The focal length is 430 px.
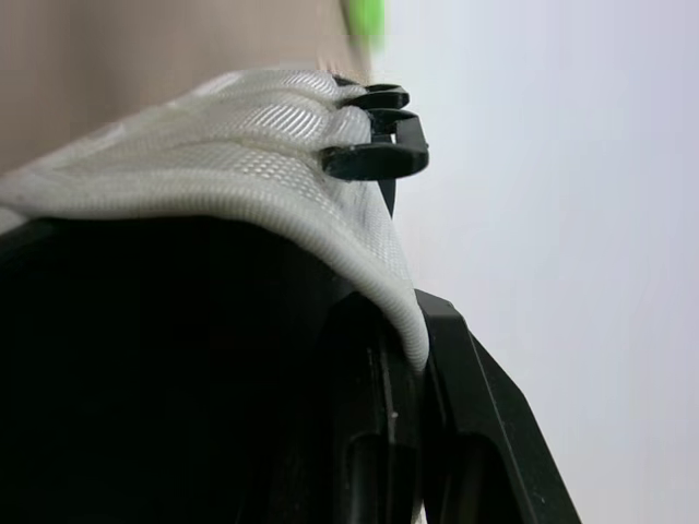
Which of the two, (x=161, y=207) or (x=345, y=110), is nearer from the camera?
(x=161, y=207)

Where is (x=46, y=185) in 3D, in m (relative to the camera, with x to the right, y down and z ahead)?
(-0.047, -0.012, 0.065)

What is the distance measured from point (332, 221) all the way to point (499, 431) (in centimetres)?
3.8

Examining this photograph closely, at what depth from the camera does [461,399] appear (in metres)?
0.06

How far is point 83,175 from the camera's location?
66 millimetres

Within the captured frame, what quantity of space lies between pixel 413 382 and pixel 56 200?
0.194ft

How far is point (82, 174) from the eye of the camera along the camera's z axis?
6.6 centimetres

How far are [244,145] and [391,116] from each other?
0.095 ft

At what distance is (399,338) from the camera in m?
0.07

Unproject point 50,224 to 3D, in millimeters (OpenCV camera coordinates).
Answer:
(-44, -6, 63)

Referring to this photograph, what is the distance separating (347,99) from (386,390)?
61 millimetres

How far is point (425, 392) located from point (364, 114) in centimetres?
5.0

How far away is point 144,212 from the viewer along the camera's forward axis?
59 millimetres

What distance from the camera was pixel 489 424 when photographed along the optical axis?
0.06 metres

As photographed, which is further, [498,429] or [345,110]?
[345,110]

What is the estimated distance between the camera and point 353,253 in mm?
62

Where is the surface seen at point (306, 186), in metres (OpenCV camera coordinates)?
(-0.007, -0.012, 0.063)

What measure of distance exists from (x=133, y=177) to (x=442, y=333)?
5.3cm

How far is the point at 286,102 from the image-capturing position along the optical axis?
0.08 m

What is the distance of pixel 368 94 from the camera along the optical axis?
0.09 metres
